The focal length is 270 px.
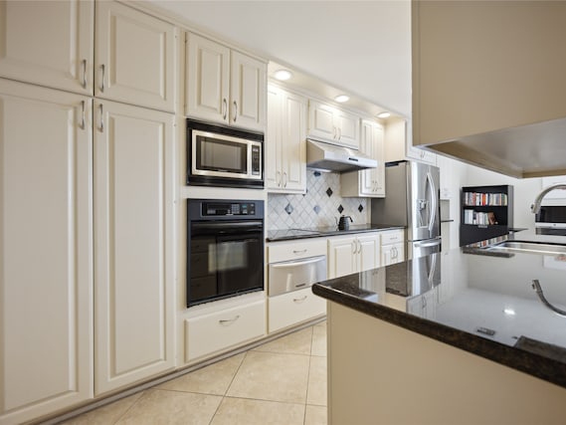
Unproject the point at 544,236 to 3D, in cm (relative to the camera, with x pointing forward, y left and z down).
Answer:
(190, -191, 17)

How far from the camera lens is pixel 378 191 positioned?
347 centimetres

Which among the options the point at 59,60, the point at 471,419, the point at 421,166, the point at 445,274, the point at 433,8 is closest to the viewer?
the point at 471,419

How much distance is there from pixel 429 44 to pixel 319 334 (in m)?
2.30

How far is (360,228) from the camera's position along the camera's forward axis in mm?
3175

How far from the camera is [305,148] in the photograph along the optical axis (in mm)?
2746

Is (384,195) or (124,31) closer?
(124,31)

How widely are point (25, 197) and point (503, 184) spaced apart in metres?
6.45

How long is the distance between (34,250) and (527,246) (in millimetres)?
2706

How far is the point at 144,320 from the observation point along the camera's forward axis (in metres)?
1.63

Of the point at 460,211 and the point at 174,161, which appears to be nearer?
the point at 174,161

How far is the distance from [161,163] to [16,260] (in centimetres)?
81

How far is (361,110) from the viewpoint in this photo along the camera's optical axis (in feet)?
10.7

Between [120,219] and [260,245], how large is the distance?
0.94 metres

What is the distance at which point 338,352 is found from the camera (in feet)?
2.48

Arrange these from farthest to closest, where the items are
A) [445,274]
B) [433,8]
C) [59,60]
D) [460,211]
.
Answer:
1. [460,211]
2. [59,60]
3. [445,274]
4. [433,8]

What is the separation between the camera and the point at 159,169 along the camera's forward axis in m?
1.68

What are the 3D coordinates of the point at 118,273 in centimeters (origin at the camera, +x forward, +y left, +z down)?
(155, 90, 34)

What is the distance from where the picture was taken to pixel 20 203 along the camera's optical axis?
1305 millimetres

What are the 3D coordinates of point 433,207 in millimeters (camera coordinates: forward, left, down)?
(3698, -2098, -69)

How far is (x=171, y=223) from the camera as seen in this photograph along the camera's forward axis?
172 cm

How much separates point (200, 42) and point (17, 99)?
1.06m
